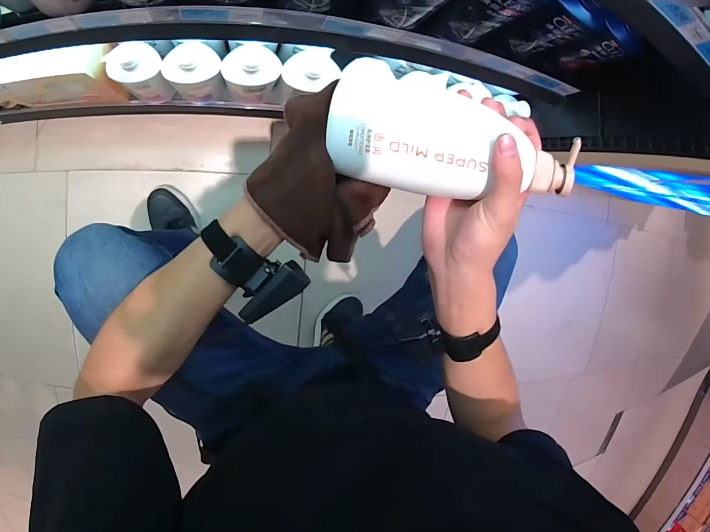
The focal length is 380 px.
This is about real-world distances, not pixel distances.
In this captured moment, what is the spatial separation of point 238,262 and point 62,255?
0.20 meters

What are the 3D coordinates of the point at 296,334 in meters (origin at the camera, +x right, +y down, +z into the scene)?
(-0.144, 0.171, 0.937)

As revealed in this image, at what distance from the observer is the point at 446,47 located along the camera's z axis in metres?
0.43

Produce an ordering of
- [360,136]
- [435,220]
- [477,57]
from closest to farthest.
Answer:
[360,136], [435,220], [477,57]

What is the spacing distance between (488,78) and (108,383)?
63.9 centimetres

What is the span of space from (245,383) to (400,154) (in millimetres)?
359

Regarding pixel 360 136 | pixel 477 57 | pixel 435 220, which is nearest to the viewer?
pixel 360 136

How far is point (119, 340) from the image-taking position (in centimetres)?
28.6

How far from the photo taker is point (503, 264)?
2.103 feet

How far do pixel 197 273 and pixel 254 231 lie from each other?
60 millimetres

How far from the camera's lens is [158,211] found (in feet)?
2.40

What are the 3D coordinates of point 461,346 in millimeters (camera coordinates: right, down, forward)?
(109, 80, 373)

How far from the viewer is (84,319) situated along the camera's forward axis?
312mm

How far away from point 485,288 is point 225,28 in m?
0.41

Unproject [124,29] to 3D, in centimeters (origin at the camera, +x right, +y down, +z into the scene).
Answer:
(-27.7, -30.3, 34.7)

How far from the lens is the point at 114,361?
281 millimetres

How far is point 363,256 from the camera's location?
942mm

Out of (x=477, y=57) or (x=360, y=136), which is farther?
(x=477, y=57)

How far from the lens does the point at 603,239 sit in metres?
1.18

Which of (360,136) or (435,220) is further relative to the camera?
(435,220)

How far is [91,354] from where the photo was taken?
0.29 m

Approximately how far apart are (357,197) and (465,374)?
0.760ft
